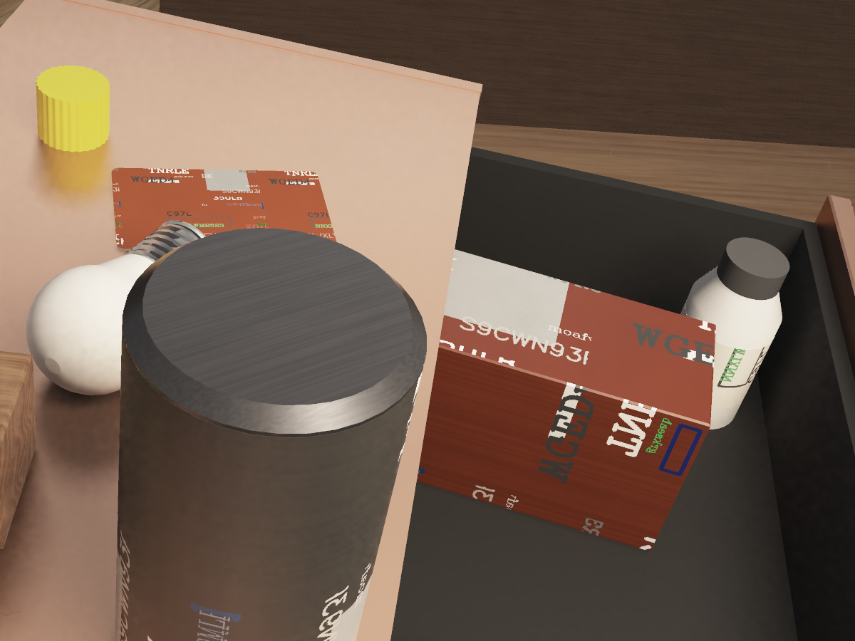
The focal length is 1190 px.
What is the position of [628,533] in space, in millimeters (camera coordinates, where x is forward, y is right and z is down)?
(517, 87, 92)

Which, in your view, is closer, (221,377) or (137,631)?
(221,377)

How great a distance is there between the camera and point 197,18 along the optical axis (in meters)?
2.873

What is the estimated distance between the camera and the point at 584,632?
48.3 cm

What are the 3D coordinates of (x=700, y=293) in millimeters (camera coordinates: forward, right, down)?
(558, 128, -13)

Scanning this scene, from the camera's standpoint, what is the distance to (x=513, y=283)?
1.693 ft

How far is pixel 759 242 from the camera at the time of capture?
556mm

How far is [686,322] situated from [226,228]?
0.660 feet

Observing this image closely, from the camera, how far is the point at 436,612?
0.477m

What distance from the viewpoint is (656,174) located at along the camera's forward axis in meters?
0.992

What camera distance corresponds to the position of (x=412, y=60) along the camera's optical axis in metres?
2.911

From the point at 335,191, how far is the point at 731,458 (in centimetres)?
23.4

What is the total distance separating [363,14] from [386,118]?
2585mm

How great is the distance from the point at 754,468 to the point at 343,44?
2.477 m

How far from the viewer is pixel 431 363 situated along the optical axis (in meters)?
0.436

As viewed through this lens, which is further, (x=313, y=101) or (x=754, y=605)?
(x=313, y=101)

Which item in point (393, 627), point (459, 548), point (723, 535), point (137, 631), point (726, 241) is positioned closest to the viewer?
point (137, 631)
